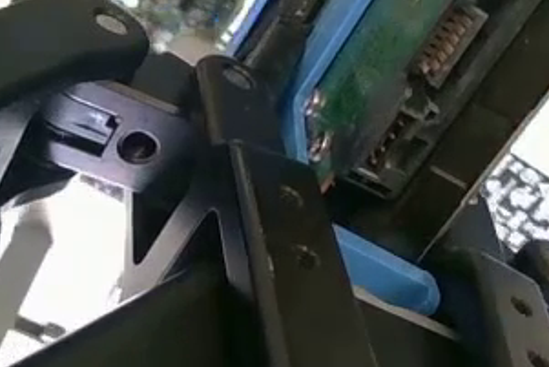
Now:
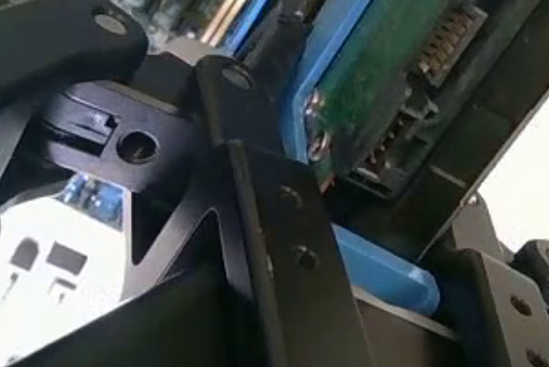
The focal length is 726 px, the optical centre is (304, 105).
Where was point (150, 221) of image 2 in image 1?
on the gripper
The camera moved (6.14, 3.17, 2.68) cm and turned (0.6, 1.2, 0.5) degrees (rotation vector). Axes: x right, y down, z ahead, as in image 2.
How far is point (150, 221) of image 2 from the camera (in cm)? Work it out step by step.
In image 1: it moves with the camera, so can't triangulate
Estimated depth ≈ 11.2 cm
